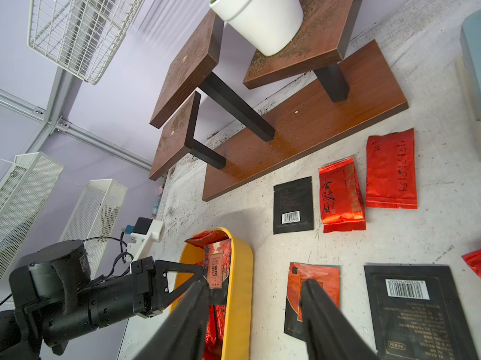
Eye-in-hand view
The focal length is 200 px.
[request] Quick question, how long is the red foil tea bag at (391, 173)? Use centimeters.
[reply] Around 9.8 centimeters long.
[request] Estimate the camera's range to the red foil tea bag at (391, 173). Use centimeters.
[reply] 26.1 centimeters from the camera.
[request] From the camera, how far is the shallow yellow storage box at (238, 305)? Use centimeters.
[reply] Around 30.5 centimeters.
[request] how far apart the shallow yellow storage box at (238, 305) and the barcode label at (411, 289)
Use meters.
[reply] Around 0.221 meters.
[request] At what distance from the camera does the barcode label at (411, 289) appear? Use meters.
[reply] 0.213 meters or so.
